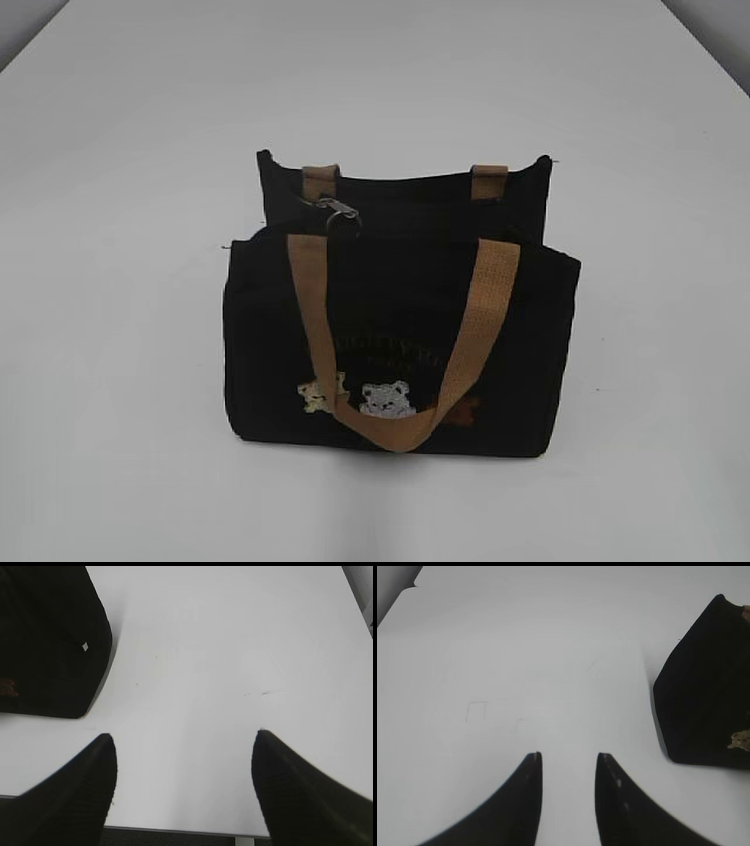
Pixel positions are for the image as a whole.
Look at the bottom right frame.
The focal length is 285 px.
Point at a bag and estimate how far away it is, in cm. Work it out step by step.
Pixel: (703, 700)
Edges: (700, 614), (700, 765)
Apparent span = 765 - 614 = 151 px
Real span ≈ 18.1 cm
Depth = focal length * real span / apparent span = 285 * 18.1 / 151 = 34.2 cm
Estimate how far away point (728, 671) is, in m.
0.290
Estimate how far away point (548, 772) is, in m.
0.332
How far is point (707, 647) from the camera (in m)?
0.319
